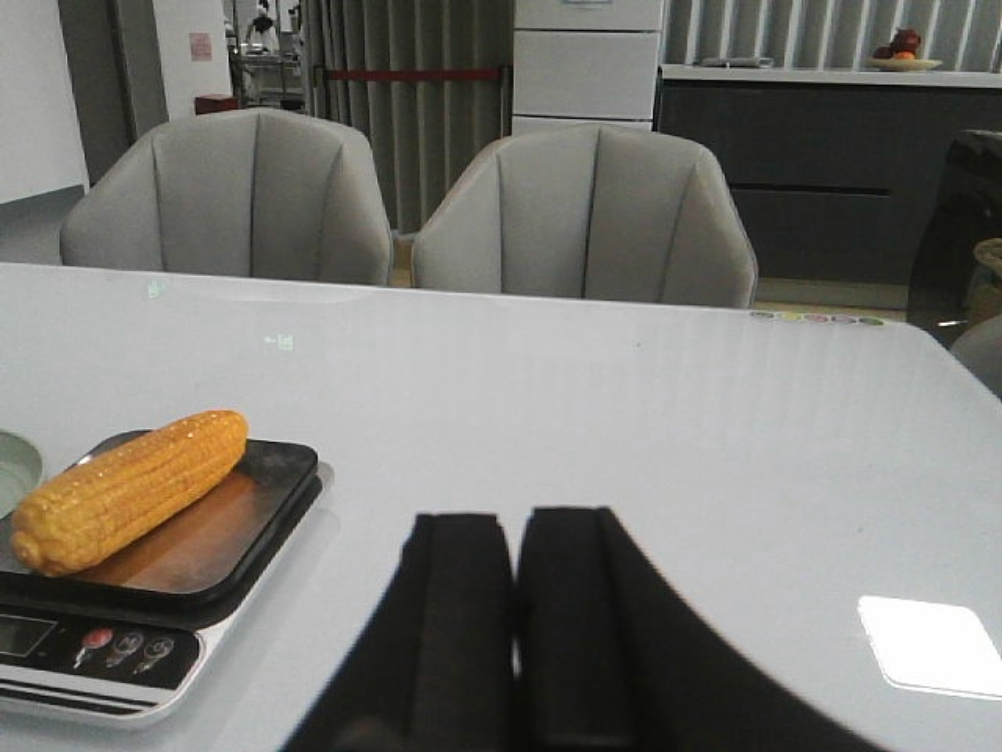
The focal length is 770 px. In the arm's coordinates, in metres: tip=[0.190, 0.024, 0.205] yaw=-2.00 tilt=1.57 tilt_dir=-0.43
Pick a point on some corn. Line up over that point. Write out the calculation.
Corn: at (110, 500)
Spot straight below the gripper: (515, 569)
Gap right in the image: about -0.185 m
Gap up in the image: about 0.217 m
Image right, in the arm's axes = (cos(yaw), sin(yaw)) = (cos(-2.00), sin(-2.00)) = (-0.416, -0.909)
Image up, in the arm's axes = (-sin(yaw), cos(yaw)) = (0.909, -0.416)
Move = gap right * image right + gap up * image up = -0.185 * (-0.416, -0.909) + 0.217 * (0.909, -0.416) = (0.274, 0.078) m
Target = tip + move = (0.190, 0.024) + (0.274, 0.078) = (0.464, 0.102) m
Distance to move = sqrt(0.274^2 + 0.078^2) = 0.285 m
Already lined up (within 0.02 m)? 0.285 >= 0.02, so no
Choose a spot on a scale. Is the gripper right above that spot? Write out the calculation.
Scale: at (105, 646)
Spot straight below the gripper: (515, 569)
Gap right in the image: about -0.176 m
Gap up in the image: about 0.176 m (measured parallel to the ground, though from here the point appears below the landing spot)
Image right, in the arm's axes = (cos(yaw), sin(yaw)) = (cos(-2.00), sin(-2.00)) = (-0.416, -0.909)
Image up, in the arm's axes = (-sin(yaw), cos(yaw)) = (0.909, -0.416)
Move = gap right * image right + gap up * image up = -0.176 * (-0.416, -0.909) + 0.176 * (0.909, -0.416) = (0.233, 0.087) m
Target = tip + move = (0.190, 0.024) + (0.233, 0.087) = (0.423, 0.111) m
Distance to move = sqrt(0.233^2 + 0.087^2) = 0.249 m
Lined up (within 0.02 m)? 0.249 >= 0.02, so no
